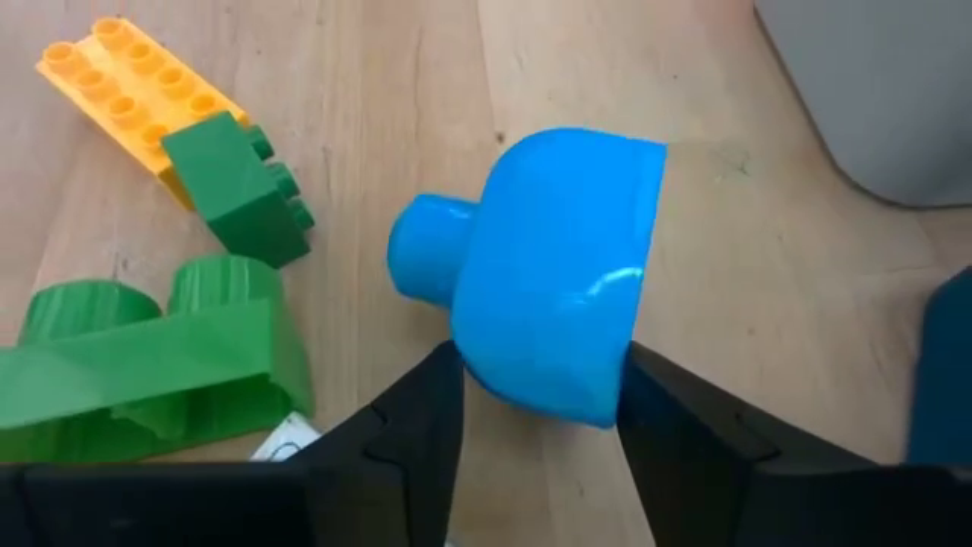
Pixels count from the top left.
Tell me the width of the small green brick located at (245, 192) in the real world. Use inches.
0.9 in
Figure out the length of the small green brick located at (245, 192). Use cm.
4.3 cm
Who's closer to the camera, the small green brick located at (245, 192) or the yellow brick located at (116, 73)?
The small green brick
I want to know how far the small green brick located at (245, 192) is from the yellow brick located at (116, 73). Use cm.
7.5 cm
